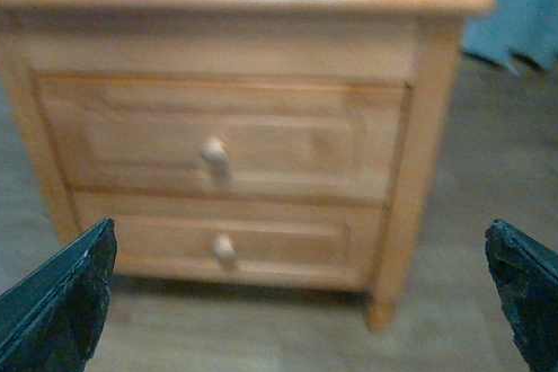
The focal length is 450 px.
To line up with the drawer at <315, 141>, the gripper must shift right.
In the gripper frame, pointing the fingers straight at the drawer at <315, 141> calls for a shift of 52 millimetres right and 178 millimetres down.
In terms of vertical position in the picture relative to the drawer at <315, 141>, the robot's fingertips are further down.
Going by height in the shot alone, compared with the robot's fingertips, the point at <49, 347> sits lower.
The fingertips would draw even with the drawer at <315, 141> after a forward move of 327 millimetres.
